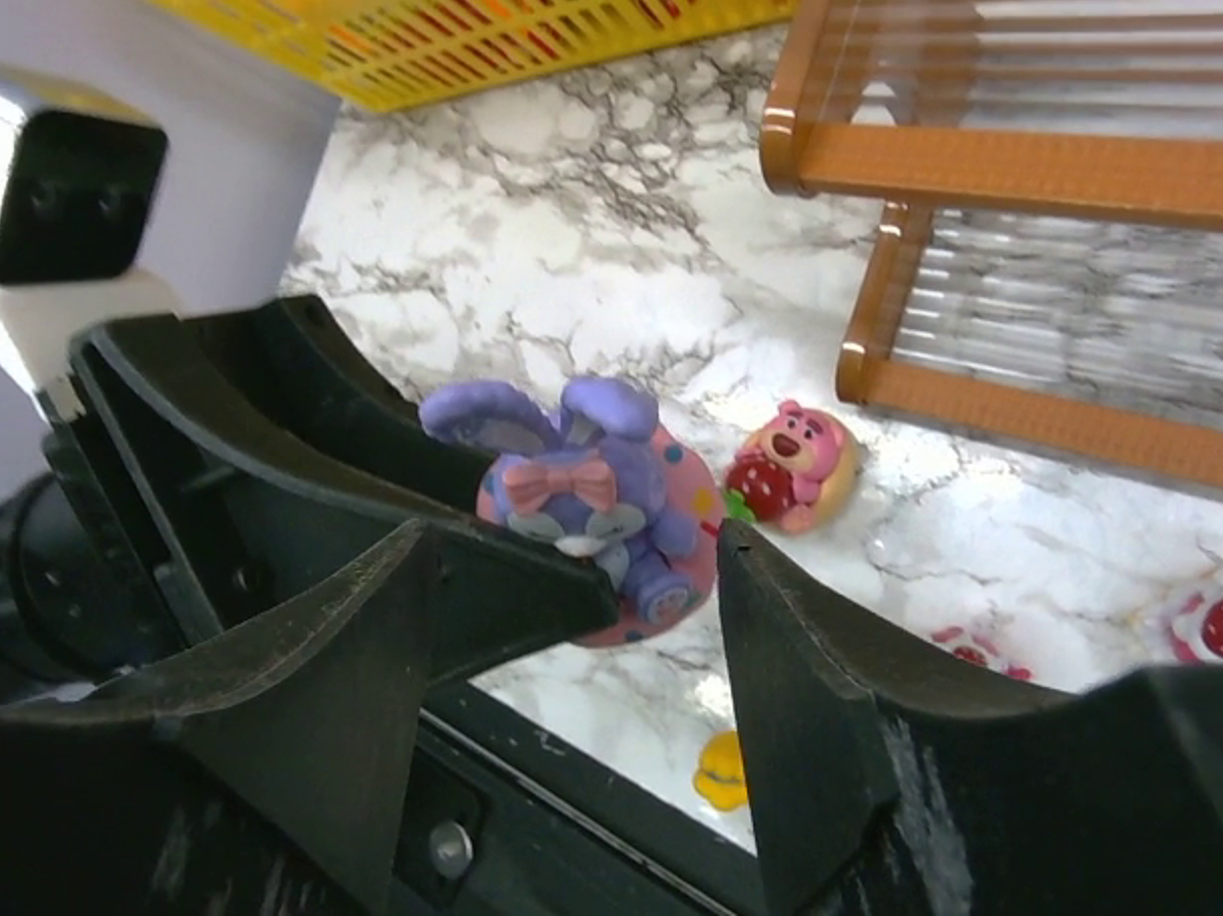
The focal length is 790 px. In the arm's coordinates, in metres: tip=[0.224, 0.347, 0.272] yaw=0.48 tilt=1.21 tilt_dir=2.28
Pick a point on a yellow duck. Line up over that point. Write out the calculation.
Yellow duck: at (719, 774)
Going straight down, the gripper lands at: (660, 560)
Gap right in the image ~ -0.066 m (measured parallel to the ground, though from here the point appears right of the landing spot)
Gap up in the image ~ -0.068 m
Image right, in the arm's axes = (cos(yaw), sin(yaw)) = (cos(0.48), sin(0.48)) = (0.887, 0.462)
Image up, in the arm's axes = (-sin(yaw), cos(yaw)) = (-0.462, 0.887)
Move = gap right * image right + gap up * image up = -0.066 * (0.887, 0.462) + (-0.068) * (-0.462, 0.887) = (-0.027, -0.091) m
Target = tip + move = (0.224, 0.347) + (-0.027, -0.091) = (0.197, 0.256) m
Length of the move = sqrt((-0.027)**2 + (-0.091)**2) = 0.095 m
Lined up to begin with (within 0.02 m)? 0.095 >= 0.02, so no
